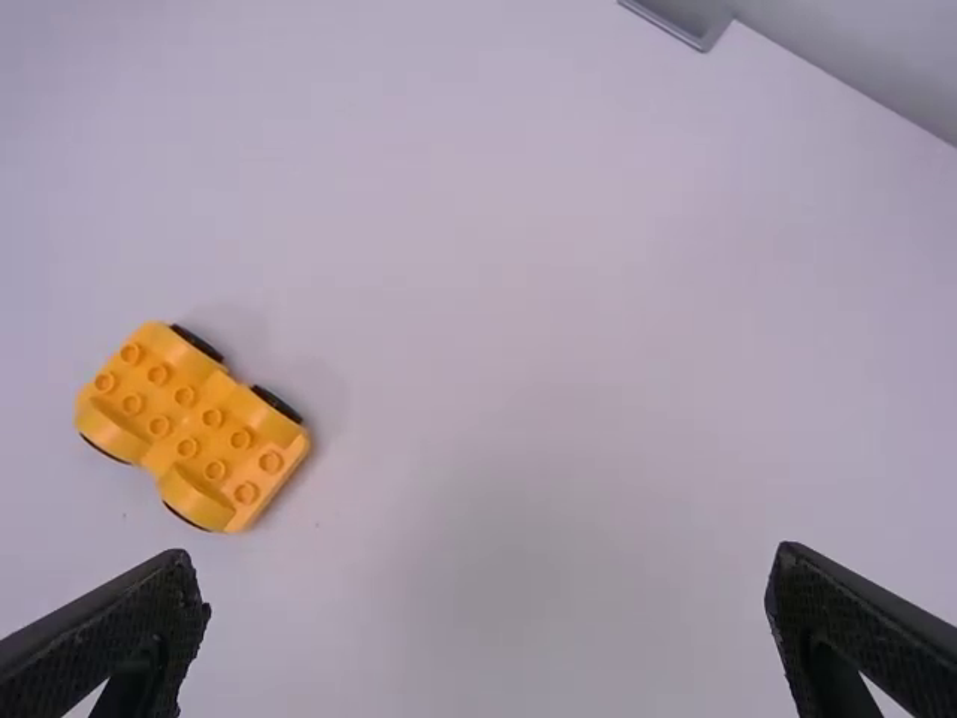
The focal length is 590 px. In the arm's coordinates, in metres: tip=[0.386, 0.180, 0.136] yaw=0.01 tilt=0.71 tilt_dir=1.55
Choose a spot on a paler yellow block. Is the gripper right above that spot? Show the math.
Paler yellow block: pixel (165, 410)
Where the gripper would land: (476, 542)
Gap right in the picture ≈ -0.134 m
Gap up in the picture ≈ 0.056 m
Picture right, in the arm's axes = (cos(yaw), sin(yaw)) = (cos(0.01), sin(0.01)) = (1.000, 0.010)
Picture up, in the arm's axes = (-sin(yaw), cos(yaw)) = (-0.010, 1.000)
Move = gap right · picture right + gap up · picture up = -0.134 · (1.000, 0.010) + 0.056 · (-0.010, 1.000) = (-0.135, 0.055) m
New position = tip + move = (0.386, 0.180) + (-0.135, 0.055) = (0.251, 0.235) m
Length of the move = √((-0.135)² + 0.055²) = 0.146 m
Lined up (within 0.02 m)? 0.146 ≥ 0.02, so no
